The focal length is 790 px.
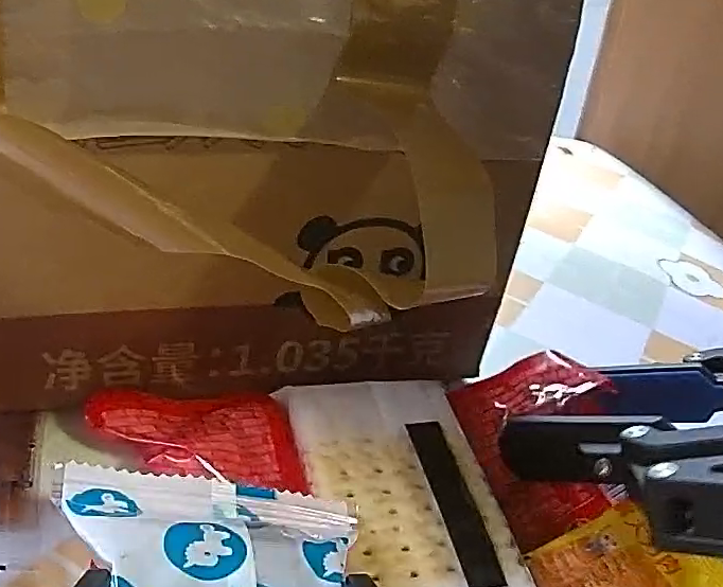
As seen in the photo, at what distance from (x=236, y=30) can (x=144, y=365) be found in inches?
3.92

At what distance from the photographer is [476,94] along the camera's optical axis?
0.215 meters

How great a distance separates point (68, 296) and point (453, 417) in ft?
0.412

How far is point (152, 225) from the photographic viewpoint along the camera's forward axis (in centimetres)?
19.9

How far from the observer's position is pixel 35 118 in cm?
17.1

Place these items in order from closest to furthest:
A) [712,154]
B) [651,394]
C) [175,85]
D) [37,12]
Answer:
[37,12] < [175,85] < [651,394] < [712,154]

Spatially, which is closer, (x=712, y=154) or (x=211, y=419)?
(x=211, y=419)

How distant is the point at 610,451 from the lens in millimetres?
201

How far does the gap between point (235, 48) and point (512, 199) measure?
0.100 m

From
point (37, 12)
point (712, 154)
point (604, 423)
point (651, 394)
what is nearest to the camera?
point (37, 12)

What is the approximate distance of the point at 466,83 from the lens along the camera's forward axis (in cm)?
21.1

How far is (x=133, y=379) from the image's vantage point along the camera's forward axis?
224 mm

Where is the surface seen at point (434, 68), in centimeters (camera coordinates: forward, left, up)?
(20.4, -2.0, 5.9)

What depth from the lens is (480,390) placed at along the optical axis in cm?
25.4

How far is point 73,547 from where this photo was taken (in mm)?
183

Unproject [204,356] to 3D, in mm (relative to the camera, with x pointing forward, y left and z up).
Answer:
(229, 46, -18)

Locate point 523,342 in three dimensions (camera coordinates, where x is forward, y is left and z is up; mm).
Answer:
(311, -64, -18)

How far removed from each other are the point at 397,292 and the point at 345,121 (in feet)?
0.198

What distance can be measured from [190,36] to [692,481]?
150mm

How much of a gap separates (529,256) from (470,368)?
0.407ft

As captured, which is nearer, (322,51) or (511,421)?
(322,51)

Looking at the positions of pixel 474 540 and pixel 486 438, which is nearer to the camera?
pixel 474 540

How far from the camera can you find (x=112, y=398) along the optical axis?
0.727 feet
